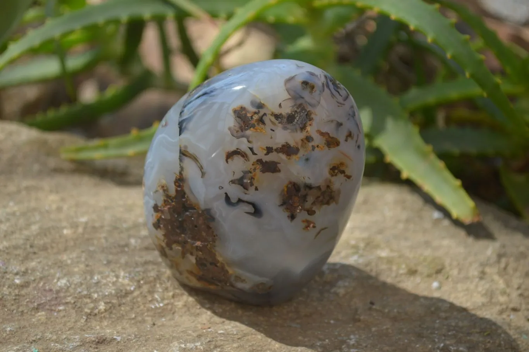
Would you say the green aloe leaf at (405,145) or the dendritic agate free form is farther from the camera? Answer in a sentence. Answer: Of the green aloe leaf at (405,145) and the dendritic agate free form, the one sitting further away is the green aloe leaf.
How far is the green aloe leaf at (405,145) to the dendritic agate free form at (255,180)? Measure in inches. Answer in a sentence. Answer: distance from the green aloe leaf at (405,145) to the dendritic agate free form at (255,180) is roughly 5.2 inches
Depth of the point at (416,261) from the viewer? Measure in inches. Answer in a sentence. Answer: Looking through the camera, the point at (416,261) is about 14.7 inches away.
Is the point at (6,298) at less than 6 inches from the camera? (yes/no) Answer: no
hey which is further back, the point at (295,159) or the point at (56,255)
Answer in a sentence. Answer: Seen from the camera, of the point at (295,159) and the point at (56,255) the further one is the point at (56,255).
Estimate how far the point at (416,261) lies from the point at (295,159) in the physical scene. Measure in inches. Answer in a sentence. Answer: The distance of the point at (295,159) from the point at (416,261) is about 4.0 inches.
